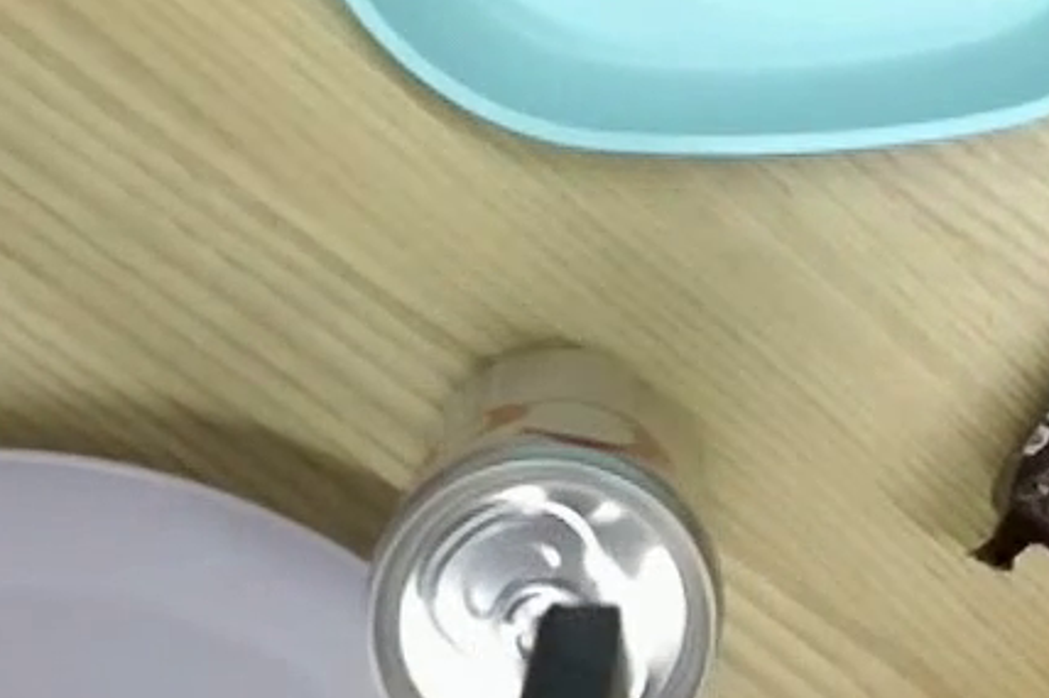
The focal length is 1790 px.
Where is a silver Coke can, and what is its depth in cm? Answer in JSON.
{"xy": [545, 522], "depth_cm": 27.5}
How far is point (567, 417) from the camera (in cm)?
29.5
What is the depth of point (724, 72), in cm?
36.0
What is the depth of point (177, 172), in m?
0.36
